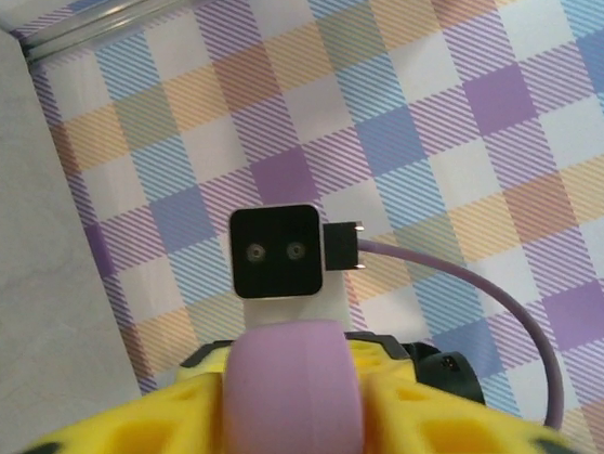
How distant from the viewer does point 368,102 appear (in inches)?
26.38

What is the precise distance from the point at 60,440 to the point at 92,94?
2.433 feet

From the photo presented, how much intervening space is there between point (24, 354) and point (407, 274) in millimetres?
513

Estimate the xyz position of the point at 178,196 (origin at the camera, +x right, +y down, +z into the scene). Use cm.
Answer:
(-20.0, -4.9, 68.2)

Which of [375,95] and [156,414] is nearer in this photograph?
[156,414]

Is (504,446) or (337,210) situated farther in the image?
(337,210)

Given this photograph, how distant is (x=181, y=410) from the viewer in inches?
2.88

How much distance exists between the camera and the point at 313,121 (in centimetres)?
67.4

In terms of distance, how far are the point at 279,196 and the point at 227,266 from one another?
13.8 cm

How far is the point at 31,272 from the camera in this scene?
46.7 cm

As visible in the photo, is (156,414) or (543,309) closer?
(156,414)

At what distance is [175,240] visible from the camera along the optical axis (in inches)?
26.82

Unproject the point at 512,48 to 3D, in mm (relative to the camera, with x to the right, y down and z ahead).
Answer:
(322, -273, 659)

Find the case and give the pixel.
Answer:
(292, 387)

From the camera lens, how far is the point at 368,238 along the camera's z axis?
2.192 ft

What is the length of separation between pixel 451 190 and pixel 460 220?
4.9 cm

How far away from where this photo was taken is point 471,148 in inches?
26.03

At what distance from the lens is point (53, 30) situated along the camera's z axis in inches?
25.94
